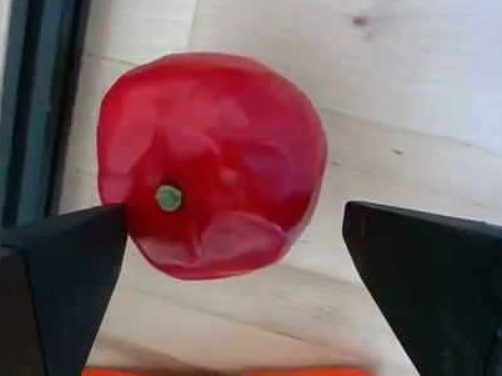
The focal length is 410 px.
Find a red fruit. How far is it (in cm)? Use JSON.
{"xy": [211, 140], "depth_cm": 9.1}
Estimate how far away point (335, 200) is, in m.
0.152
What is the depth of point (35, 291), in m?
0.065
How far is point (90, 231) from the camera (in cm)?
8.3
